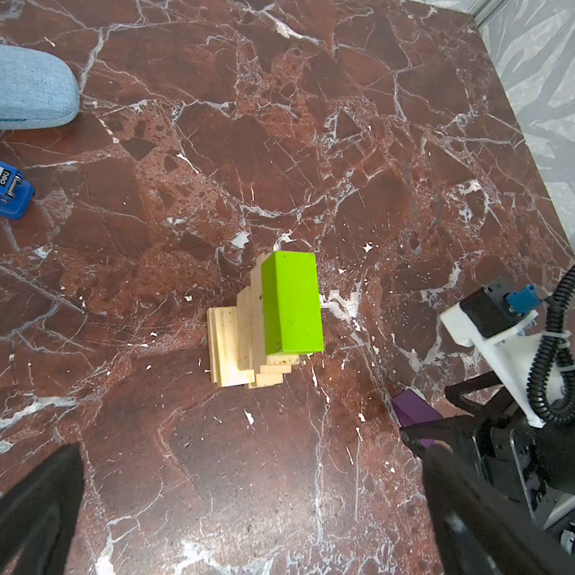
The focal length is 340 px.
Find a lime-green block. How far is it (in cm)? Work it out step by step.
Location: (289, 270)
Opposite edges: (287, 251), (295, 354)
Span in the image = √((295 - 287)² + (354 - 251)²) = 103 px
True span ≈ 6.1 cm
Distance = focal length × true span / span in the image = 340 × 6.1 / 103 = 20.1 cm
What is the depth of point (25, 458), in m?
0.24
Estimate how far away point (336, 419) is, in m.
0.33
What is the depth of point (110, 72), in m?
0.34
